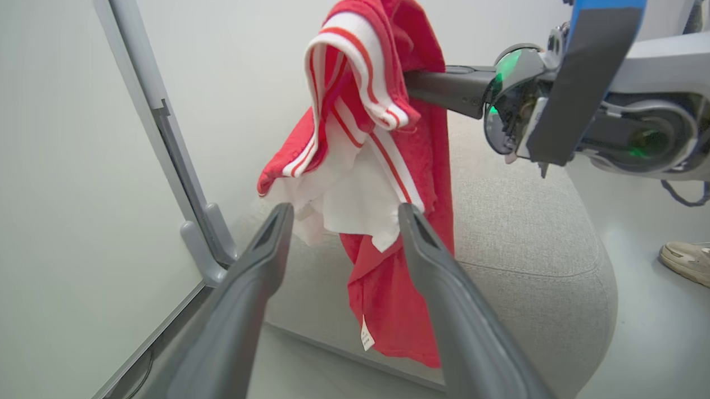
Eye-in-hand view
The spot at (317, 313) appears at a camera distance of 17.1 inches.
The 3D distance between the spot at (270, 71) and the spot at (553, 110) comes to 34.1 inches.
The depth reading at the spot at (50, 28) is 13.9 inches.
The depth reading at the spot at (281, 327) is 20.1 inches.
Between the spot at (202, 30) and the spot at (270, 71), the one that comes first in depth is the spot at (202, 30).
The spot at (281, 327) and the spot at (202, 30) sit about 25.8 inches from each other.
